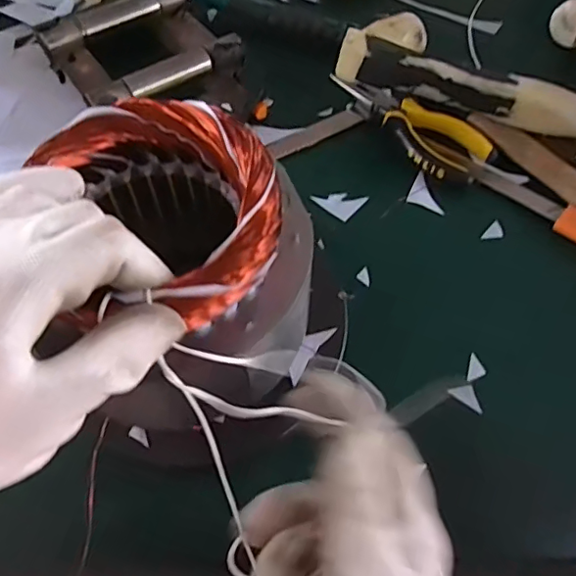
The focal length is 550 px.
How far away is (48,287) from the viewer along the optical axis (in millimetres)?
192

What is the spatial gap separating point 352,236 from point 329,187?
5.2 cm

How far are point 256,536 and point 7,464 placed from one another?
0.11 m

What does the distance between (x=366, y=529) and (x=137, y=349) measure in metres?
0.12

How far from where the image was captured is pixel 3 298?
0.607 feet

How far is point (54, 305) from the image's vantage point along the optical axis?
196mm

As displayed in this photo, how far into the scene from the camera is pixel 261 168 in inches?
9.80

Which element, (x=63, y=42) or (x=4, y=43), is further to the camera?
(x=4, y=43)

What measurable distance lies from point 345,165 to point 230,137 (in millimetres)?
219

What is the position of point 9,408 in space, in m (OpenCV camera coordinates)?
(-0.094, 0.041, 0.186)

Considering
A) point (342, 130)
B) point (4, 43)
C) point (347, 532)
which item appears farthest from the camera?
point (4, 43)

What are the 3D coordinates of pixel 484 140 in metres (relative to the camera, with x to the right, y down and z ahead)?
(0.163, -0.122, 0.458)

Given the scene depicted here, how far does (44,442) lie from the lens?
19.5 cm

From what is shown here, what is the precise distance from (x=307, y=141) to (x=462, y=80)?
0.437 ft

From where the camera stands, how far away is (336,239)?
0.42 m

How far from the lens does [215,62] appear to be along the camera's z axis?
46.9 cm

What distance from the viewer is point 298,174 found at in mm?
455

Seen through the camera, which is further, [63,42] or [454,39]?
[454,39]

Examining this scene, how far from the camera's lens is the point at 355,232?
424 mm

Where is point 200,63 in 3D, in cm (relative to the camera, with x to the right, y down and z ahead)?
(-7.3, -18.7, 46.1)

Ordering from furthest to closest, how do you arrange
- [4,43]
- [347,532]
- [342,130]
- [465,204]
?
[4,43] → [342,130] → [465,204] → [347,532]

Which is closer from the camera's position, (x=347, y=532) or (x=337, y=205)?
(x=347, y=532)

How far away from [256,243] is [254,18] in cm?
39.5
